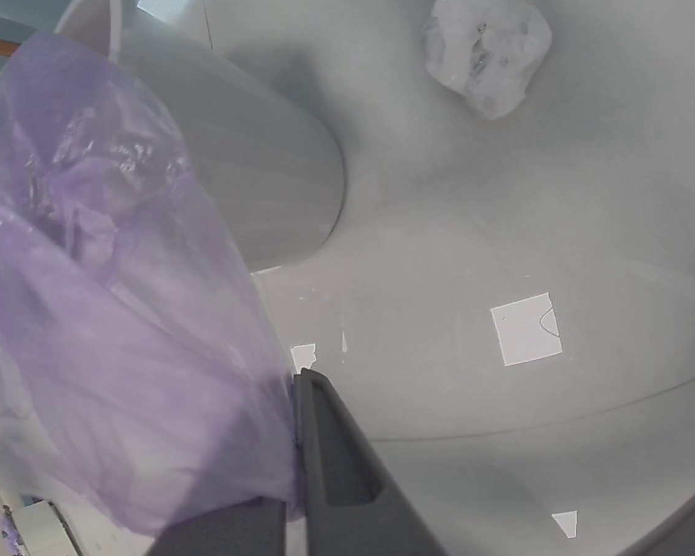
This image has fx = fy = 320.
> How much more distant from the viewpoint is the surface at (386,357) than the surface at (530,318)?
6.0 cm
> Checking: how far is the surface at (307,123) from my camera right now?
24.5 cm
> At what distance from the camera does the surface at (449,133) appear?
23.5 cm
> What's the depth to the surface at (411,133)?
25.1 cm
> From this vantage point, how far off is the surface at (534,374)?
23.1 cm
